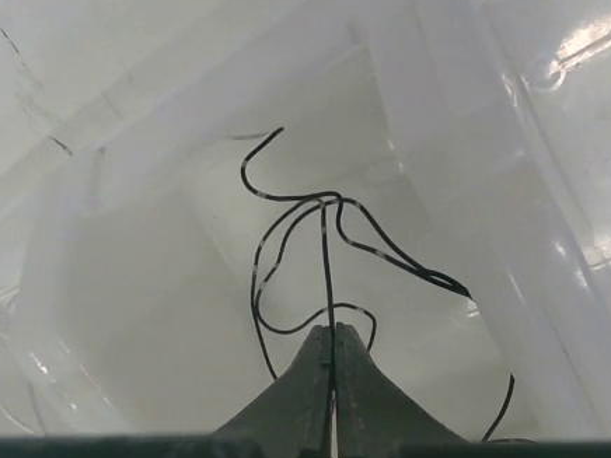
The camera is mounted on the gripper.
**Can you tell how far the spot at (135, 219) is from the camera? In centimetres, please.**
18.2 centimetres.

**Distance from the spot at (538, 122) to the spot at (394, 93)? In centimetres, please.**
7.6 centimetres.

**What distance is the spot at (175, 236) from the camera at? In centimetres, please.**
19.8 centimetres.

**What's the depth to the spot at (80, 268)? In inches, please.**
6.2 inches.

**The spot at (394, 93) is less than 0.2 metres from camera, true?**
Yes.

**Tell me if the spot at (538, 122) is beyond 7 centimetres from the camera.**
Yes.

